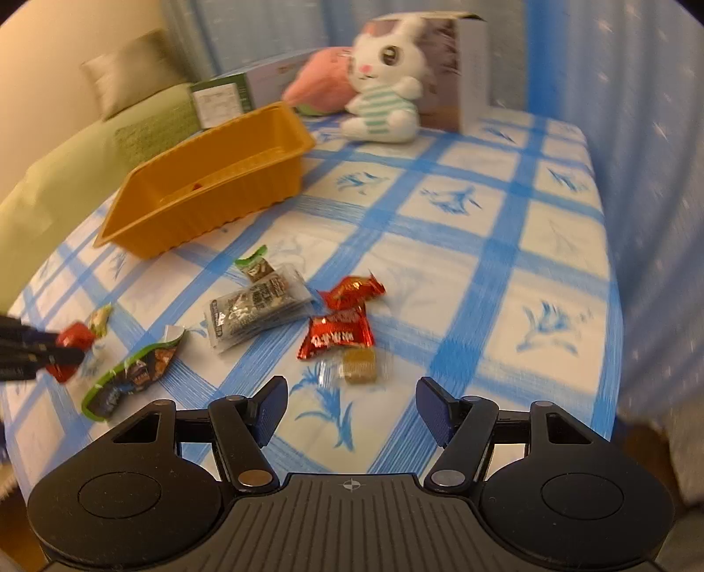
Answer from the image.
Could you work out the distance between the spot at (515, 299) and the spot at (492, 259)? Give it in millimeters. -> Looks like 45 mm.
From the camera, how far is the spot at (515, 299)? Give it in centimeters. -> It's roughly 22.6 cm from the lens.
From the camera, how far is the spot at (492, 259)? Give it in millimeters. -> The spot at (492, 259) sits about 254 mm away.
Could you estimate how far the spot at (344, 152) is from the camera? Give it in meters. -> I'd say 0.417 m.
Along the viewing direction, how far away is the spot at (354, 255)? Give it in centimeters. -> About 28.5 cm from the camera.
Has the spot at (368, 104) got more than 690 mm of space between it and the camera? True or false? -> false
